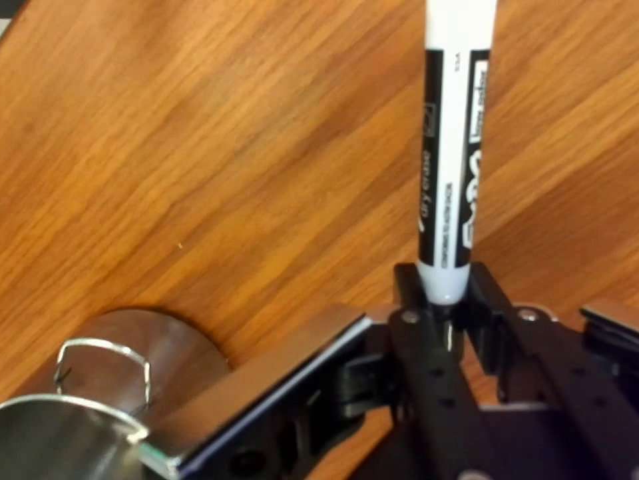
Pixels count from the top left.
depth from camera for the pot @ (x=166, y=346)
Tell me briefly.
The distance between the lens and the pot @ (x=166, y=346) is 22.7 centimeters.

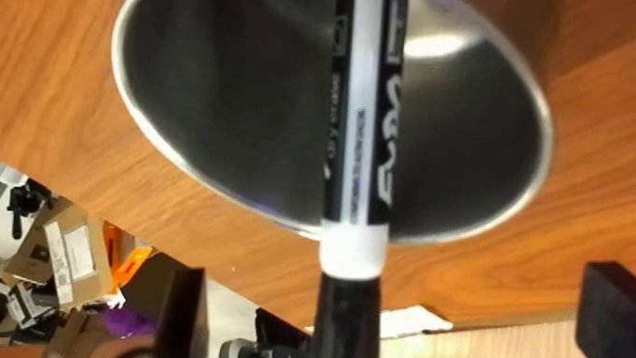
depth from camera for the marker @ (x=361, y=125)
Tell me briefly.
The distance between the lens and the marker @ (x=361, y=125) is 16.8 centimeters.

